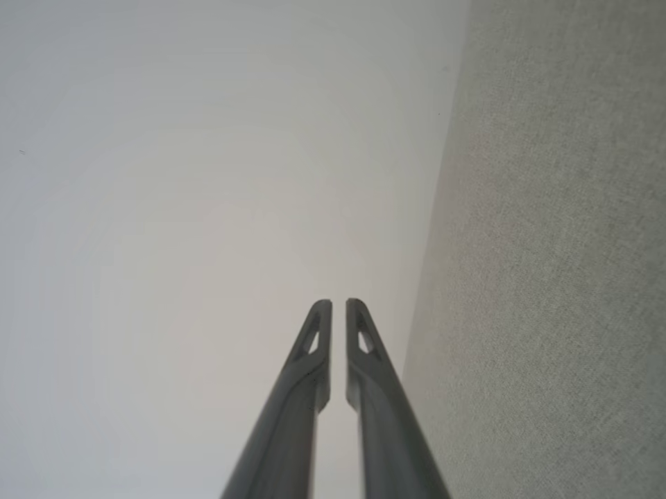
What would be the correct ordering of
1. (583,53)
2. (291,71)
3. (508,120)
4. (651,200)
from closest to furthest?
(651,200), (583,53), (508,120), (291,71)

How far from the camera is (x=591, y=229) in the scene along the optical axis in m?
0.152

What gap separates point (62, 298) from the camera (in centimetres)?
57.0

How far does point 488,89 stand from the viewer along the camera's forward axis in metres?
0.254

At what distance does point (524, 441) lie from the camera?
203mm

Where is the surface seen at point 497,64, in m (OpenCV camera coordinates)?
(0.118, -0.133, 0.240)

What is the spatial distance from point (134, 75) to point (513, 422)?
0.582 metres

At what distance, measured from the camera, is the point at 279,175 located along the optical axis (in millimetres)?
541

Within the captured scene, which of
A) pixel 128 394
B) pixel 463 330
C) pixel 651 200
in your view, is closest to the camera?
pixel 651 200

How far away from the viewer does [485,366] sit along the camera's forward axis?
0.249 m

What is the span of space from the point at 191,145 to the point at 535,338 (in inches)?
19.57

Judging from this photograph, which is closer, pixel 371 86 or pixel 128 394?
pixel 371 86

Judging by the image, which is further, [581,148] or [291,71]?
[291,71]

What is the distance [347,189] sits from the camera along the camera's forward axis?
1.842 ft

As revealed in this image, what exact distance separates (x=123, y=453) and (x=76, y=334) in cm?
31.2

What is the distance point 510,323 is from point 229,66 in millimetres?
502

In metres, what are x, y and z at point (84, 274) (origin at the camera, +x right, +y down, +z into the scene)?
(-0.415, 0.043, 0.563)

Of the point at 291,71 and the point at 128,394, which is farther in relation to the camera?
the point at 128,394

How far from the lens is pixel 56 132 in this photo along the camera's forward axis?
47.8 cm

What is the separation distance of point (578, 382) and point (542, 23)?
19.5 centimetres

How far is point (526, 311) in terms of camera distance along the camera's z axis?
0.200 metres

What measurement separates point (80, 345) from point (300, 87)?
0.589 m

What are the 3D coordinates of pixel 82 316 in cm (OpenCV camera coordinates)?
(-43.9, 11.7, 58.7)
